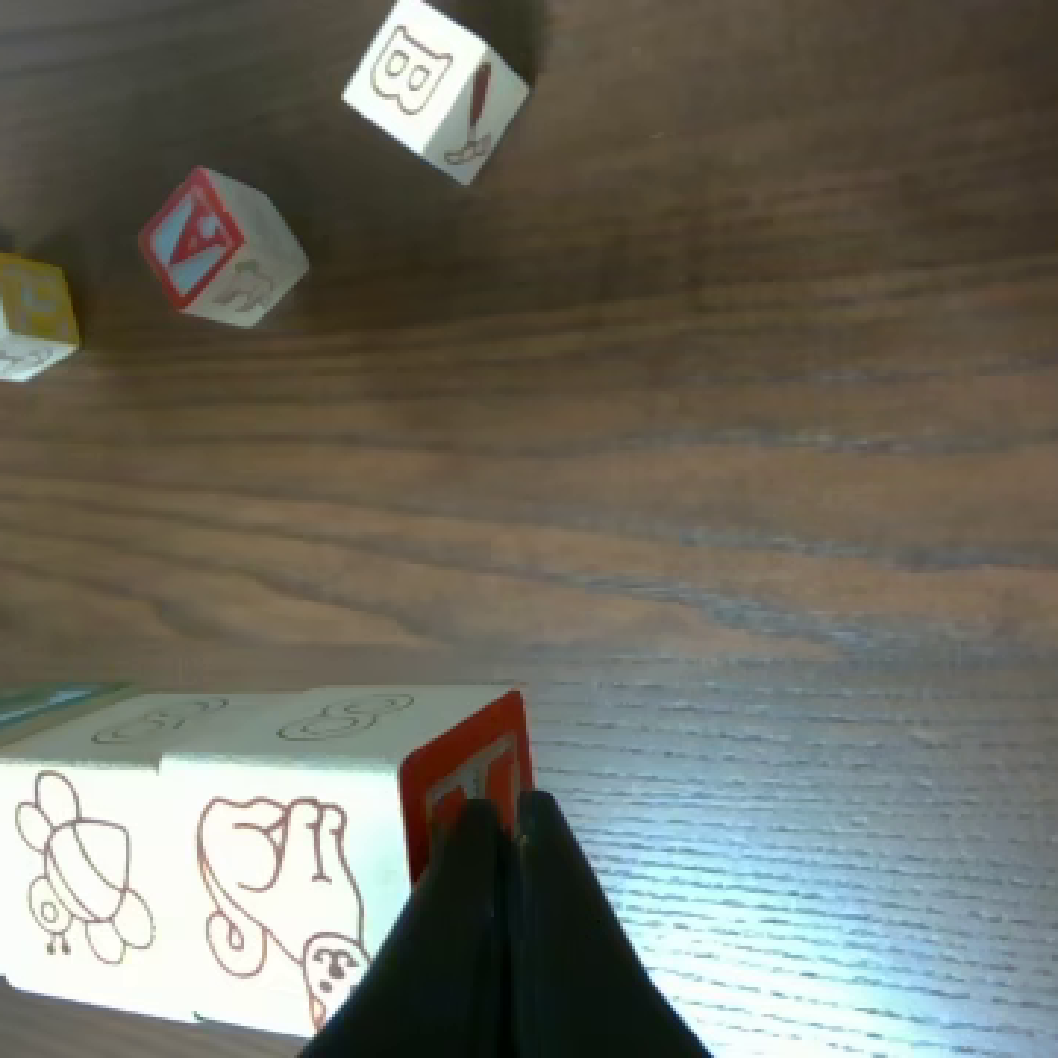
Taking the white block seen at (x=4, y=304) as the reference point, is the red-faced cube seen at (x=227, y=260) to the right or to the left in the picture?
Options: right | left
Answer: right
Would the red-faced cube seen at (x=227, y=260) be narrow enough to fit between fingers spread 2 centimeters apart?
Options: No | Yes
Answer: No
